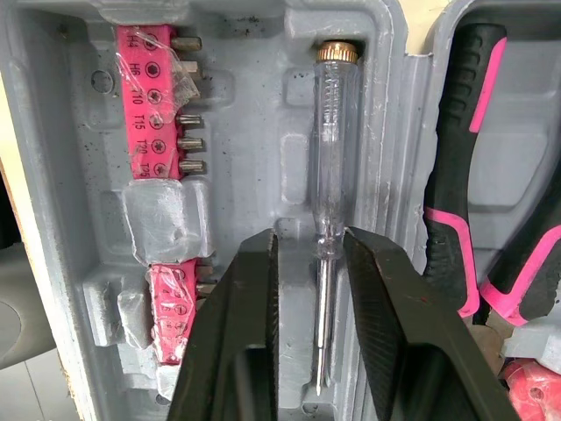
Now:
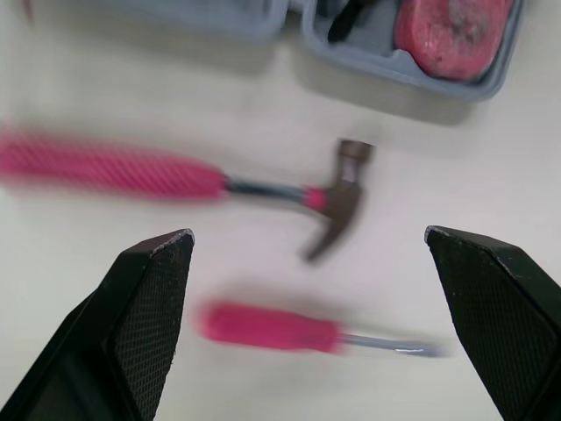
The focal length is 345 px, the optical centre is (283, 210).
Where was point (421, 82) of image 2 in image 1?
out of view
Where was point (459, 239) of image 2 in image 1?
on the gripper
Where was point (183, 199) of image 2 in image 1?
out of view
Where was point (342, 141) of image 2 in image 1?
out of view
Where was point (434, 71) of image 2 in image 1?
out of view
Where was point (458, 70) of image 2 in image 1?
out of view
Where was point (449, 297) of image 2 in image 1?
on the gripper
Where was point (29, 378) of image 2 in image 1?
on the gripper
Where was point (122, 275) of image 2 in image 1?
on the gripper
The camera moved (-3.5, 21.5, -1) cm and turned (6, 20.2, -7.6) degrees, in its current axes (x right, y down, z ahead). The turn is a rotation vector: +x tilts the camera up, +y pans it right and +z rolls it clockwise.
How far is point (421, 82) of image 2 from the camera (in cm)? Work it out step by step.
In image 1: out of view, so can't triangulate
Depth ≈ 16.7 cm
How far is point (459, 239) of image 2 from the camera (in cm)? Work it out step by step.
In image 1: it moves with the camera, so can't triangulate
Depth ≈ 8.6 cm
